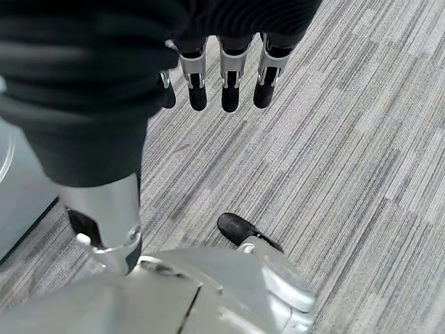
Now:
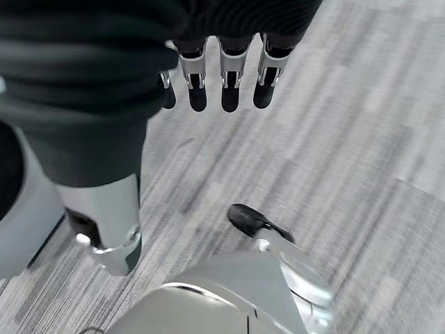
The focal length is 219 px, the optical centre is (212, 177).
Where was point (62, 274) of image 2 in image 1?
[34, 276]
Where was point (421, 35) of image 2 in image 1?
[409, 65]
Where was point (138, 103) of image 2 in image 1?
on the gripper
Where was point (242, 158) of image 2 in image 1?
[236, 166]
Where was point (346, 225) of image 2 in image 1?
[335, 240]
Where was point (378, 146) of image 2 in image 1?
[367, 165]
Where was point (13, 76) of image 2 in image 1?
on the gripper
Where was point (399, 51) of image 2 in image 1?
[389, 79]
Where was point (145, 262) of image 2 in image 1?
hidden
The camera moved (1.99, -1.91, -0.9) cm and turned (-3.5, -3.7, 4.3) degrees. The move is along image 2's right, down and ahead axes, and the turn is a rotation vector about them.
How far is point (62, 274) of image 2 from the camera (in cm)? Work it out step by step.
Same point in image 1: (34, 276)
Lens distortion: small
Without the rotation = (34, 276) rotated by (3.5, 3.7, -4.3) degrees = (67, 268)
Shift in y = 268 - 274 = -6 px, too small to triangulate
Depth by eye ≈ 61.0 cm
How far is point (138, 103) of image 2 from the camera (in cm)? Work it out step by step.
Same point in image 1: it moves with the camera, so can't triangulate
Depth by eye ≈ 5.3 cm
